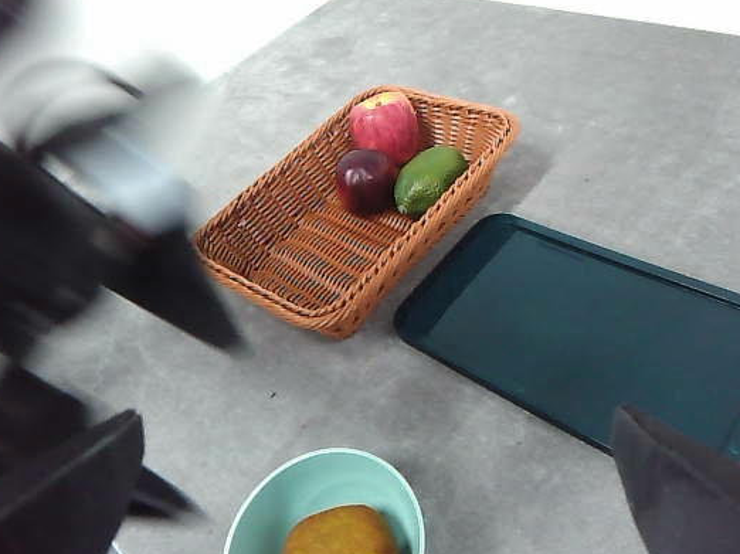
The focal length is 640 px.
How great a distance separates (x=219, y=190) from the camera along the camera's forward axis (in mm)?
725

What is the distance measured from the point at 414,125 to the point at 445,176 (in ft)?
0.295

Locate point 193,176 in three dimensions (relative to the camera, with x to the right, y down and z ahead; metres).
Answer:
(-0.208, -0.119, 0.757)

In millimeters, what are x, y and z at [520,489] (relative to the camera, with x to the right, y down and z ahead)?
(99, 139, 419)

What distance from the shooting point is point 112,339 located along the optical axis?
0.601m

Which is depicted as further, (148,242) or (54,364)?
(54,364)

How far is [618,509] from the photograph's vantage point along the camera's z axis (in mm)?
396

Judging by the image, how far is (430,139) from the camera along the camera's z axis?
25.80 inches

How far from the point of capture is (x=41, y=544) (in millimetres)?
93

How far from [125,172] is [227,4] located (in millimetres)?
908

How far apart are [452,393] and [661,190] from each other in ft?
0.895

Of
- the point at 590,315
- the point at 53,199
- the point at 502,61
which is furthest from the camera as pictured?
the point at 502,61

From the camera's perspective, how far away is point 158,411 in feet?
1.746

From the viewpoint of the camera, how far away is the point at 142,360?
57.5cm

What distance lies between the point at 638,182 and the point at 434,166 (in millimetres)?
189

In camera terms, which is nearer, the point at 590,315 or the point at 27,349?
the point at 27,349

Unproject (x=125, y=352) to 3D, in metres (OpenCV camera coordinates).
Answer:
(-0.222, 0.068, 0.587)

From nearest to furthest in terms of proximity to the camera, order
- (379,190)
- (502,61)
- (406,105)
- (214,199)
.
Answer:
(379,190) < (406,105) < (214,199) < (502,61)

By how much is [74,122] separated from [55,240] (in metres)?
0.040

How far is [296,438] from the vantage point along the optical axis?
48.4 cm

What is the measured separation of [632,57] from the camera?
0.718 m

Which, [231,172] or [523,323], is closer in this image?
[523,323]

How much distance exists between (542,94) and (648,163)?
6.55 inches
